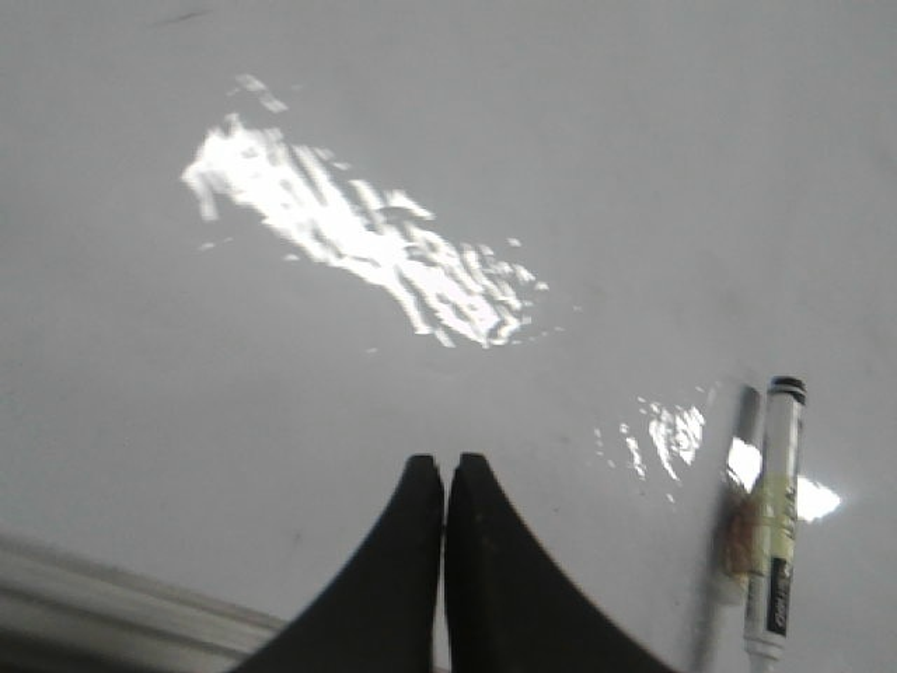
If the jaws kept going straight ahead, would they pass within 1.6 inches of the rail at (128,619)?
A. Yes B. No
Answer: B
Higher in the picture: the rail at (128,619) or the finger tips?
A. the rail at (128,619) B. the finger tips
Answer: B
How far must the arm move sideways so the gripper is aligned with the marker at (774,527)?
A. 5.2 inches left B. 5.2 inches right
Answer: B
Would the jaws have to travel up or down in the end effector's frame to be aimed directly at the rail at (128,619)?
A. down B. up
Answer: A
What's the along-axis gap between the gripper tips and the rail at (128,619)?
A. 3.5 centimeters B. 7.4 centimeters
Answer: A
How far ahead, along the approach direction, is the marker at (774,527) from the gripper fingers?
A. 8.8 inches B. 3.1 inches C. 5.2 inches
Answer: C
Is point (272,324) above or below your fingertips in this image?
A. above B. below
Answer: A
